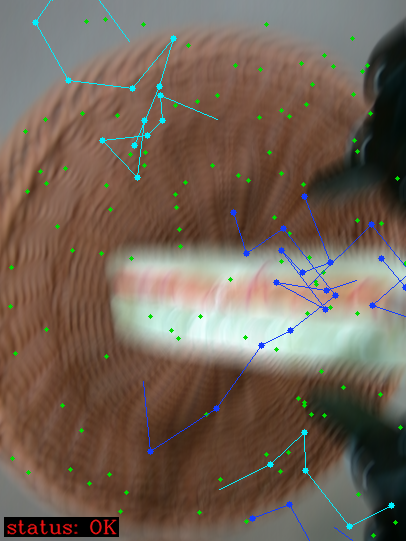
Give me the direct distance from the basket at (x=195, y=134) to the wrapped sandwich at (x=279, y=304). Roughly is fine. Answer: 12cm
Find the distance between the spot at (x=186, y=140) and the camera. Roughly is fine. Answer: 21cm
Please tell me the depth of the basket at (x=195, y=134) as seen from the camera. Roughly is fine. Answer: 21cm
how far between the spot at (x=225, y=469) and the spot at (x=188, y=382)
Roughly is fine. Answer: 7cm
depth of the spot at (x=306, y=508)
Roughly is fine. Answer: 31cm
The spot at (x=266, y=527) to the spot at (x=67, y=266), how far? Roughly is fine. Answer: 29cm
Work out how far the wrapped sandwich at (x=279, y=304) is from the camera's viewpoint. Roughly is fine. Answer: 15cm
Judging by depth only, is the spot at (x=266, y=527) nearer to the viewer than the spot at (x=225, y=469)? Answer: no
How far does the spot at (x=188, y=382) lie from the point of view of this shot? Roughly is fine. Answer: 24cm
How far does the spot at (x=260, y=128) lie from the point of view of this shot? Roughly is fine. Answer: 22cm
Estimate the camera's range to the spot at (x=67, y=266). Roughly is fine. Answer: 20cm
